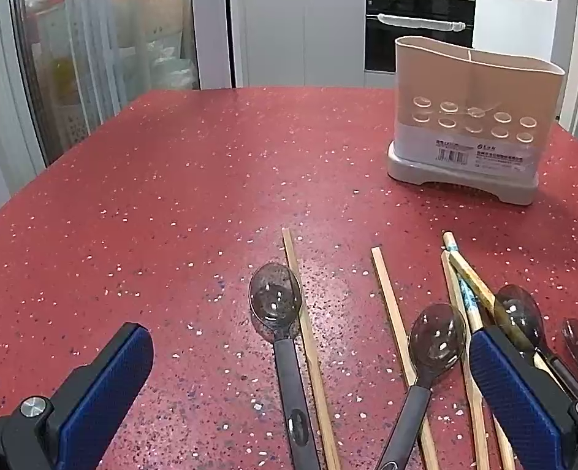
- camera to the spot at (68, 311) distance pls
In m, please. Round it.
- 0.24 m
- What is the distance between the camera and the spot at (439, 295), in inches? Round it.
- 9 in
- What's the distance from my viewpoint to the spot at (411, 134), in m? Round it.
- 0.33 m
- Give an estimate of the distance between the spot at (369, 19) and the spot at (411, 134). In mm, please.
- 1784 mm
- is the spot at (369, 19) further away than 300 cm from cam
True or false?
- false
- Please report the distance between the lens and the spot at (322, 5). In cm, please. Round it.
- 176 cm
